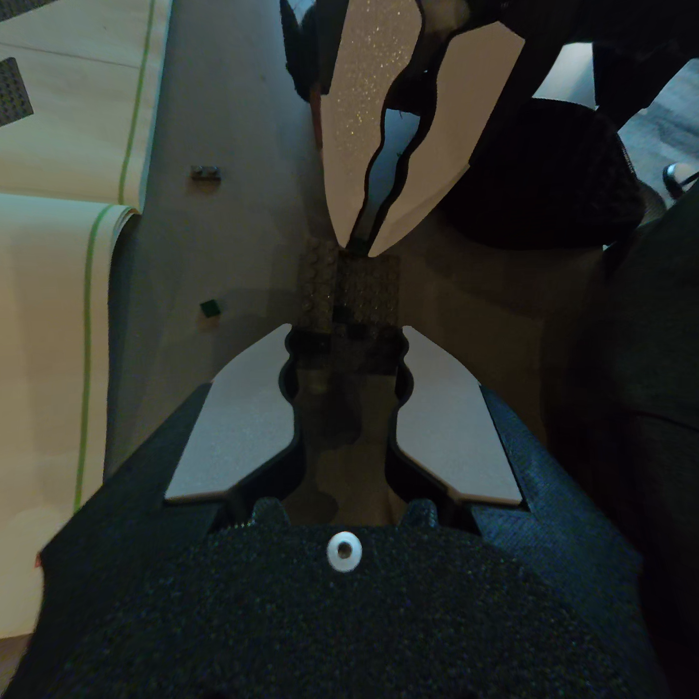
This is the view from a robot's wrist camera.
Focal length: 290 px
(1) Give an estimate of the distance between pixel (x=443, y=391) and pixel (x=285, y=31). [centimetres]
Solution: roughly 16.3 centimetres
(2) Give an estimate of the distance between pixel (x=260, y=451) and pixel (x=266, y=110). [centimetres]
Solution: roughly 22.9 centimetres
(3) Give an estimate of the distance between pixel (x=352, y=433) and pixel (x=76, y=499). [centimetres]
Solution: roughly 12.4 centimetres
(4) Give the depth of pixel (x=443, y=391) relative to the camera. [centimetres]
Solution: roughly 9.0 centimetres
